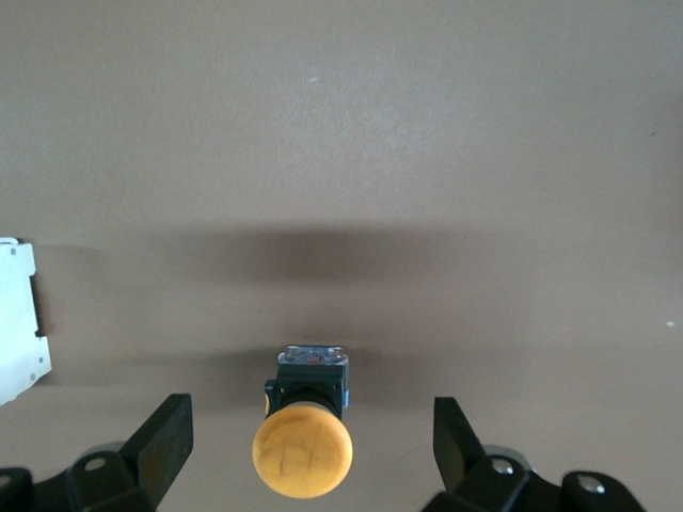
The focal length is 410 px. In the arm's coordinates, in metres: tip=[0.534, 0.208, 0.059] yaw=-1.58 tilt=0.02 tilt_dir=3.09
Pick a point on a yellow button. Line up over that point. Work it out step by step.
Yellow button: pixel (302, 453)
Spot straight below the gripper: (317, 407)
Offset right in the image ≈ -0.006 m
Offset up in the image ≈ -0.015 m
Image right, in the arm's axes = (cos(yaw), sin(yaw)) = (cos(-1.58), sin(-1.58)) = (-0.009, -1.000)
Image up, in the arm's axes = (-sin(yaw), cos(yaw)) = (1.000, -0.009)
Move = offset right * image right + offset up * image up = -0.006 * (-0.009, -1.000) + (-0.015) * (1.000, -0.009) = (-0.015, 0.006) m
New position = tip + move = (0.534, 0.208) + (-0.015, 0.006) = (0.519, 0.214) m
Length of the move = sqrt((-0.015)^2 + 0.006^2) = 0.016 m
Lined up before moving (within 0.02 m)? 0.016 < 0.02, so yes
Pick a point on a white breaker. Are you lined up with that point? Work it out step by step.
White breaker: pixel (17, 321)
Spot straight below the gripper: (317, 407)
Offset right in the image ≈ -0.156 m
Offset up in the image ≈ 0.023 m
Image right, in the arm's axes = (cos(yaw), sin(yaw)) = (cos(-1.58), sin(-1.58)) = (-0.009, -1.000)
Image up, in the arm's axes = (-sin(yaw), cos(yaw)) = (1.000, -0.009)
Move = offset right * image right + offset up * image up = -0.156 * (-0.009, -1.000) + 0.023 * (1.000, -0.009) = (0.024, 0.156) m
New position = tip + move = (0.534, 0.208) + (0.024, 0.156) = (0.558, 0.364) m
Length of the move = sqrt(0.024^2 + 0.156^2) = 0.158 m
Lined up (within 0.02 m)? 0.158 >= 0.02, so no
